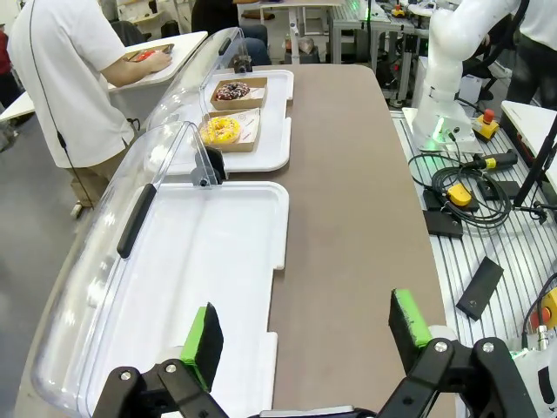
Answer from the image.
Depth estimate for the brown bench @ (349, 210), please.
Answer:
Approx. 551 mm
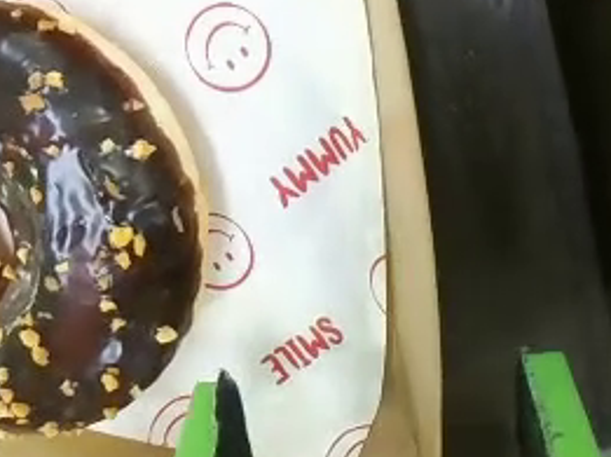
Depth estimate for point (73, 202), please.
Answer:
Approx. 140 mm
